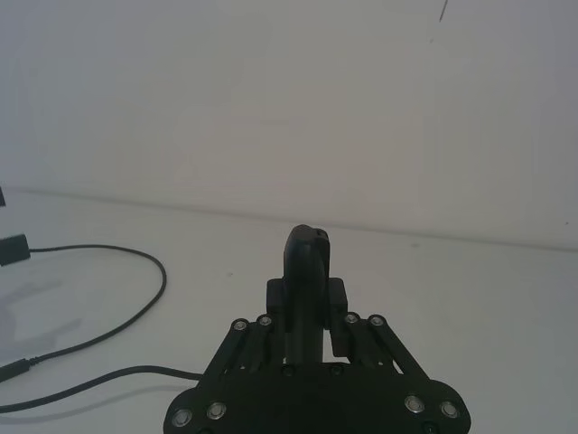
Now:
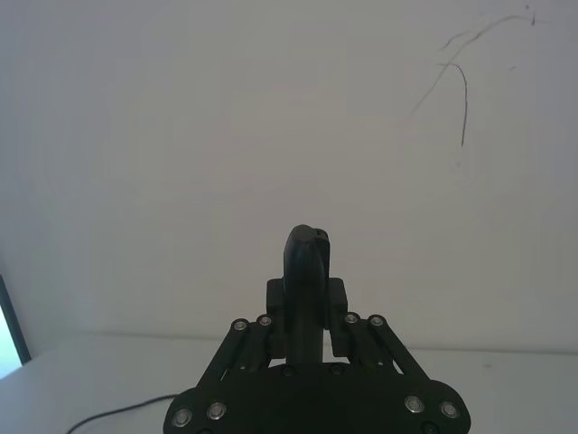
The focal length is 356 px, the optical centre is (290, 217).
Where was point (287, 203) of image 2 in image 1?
[251, 61]
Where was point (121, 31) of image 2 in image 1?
out of view
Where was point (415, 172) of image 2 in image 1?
[393, 41]
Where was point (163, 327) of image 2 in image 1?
[103, 193]
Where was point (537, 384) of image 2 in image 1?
[465, 261]
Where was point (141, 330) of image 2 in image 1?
[77, 195]
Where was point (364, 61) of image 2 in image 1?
out of view
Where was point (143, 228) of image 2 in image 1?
[81, 73]
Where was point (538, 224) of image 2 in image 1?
[499, 114]
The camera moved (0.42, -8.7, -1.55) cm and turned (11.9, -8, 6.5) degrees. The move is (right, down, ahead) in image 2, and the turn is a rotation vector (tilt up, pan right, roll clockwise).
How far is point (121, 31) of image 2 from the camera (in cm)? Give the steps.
Match in image 1: out of view, so can't triangulate
Depth by eye ~ 53.8 cm
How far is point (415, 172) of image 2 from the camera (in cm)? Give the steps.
Match in image 1: (393, 41)
Lens distortion: small
Corrected for the turn = (393, 41) rotated by (-11.9, 8, -6.5) degrees = (422, 107)
Shift in y = 107 - 172 = -65 px
Pixels from centre = 107 - 217 = -110 px
Depth = (focal length * move down - pixels from centre * move ahead) / shift = (356 * (-8.7) - (-110) * (-1.55)) / (-65) = (-3097.2 - 170.5) / (-65) = -3267.7 / (-65) = 50.3 cm
